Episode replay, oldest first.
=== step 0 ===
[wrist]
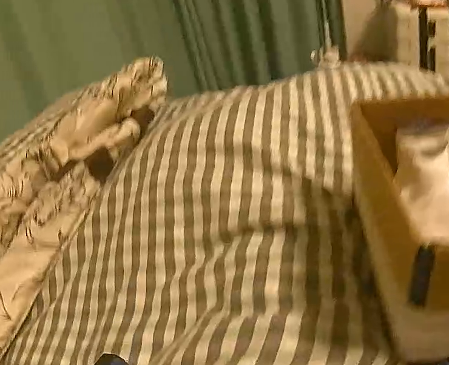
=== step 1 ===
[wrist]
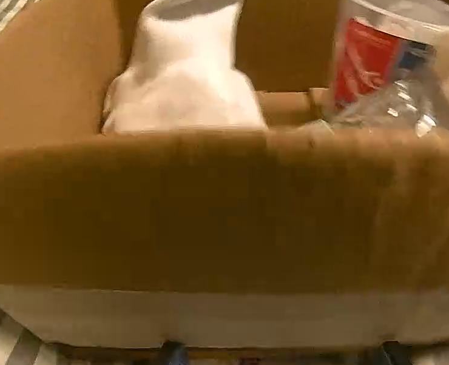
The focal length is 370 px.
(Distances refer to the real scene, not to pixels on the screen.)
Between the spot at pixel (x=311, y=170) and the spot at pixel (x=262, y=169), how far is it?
0.8 cm
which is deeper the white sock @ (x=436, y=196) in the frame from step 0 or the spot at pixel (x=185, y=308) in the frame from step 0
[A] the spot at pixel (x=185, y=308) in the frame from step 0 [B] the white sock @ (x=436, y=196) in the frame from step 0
[A] the spot at pixel (x=185, y=308) in the frame from step 0
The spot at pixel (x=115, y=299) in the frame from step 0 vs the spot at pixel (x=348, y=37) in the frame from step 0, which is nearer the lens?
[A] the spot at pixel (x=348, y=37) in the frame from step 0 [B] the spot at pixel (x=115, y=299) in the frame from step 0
[B] the spot at pixel (x=115, y=299) in the frame from step 0
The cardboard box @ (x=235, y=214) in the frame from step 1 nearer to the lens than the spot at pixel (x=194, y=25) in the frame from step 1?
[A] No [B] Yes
[B] Yes
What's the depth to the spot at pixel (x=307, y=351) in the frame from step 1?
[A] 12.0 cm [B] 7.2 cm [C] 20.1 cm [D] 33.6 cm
[A] 12.0 cm
